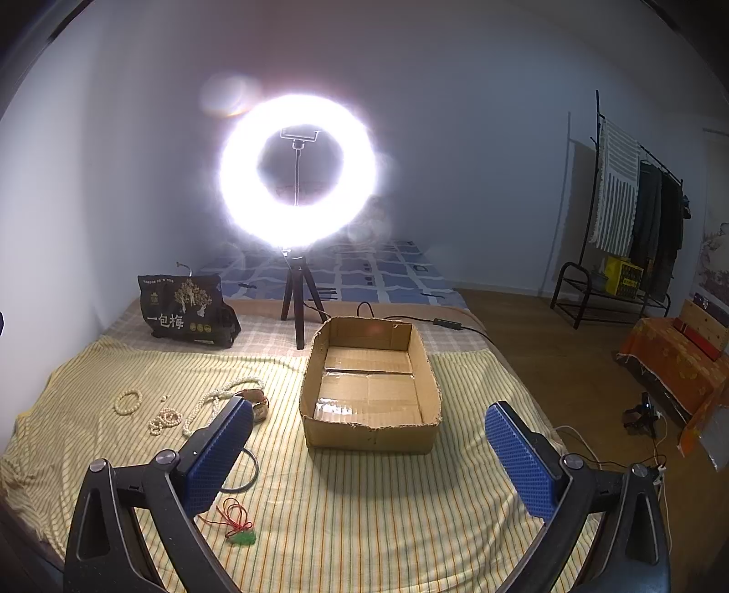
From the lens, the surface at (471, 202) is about 6 feet away.
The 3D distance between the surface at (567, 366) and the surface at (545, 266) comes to 4 feet.
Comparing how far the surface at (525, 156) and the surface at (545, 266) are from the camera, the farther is the surface at (545, 266).
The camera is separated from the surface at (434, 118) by 5 feet.
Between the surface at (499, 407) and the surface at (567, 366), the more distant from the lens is the surface at (567, 366).
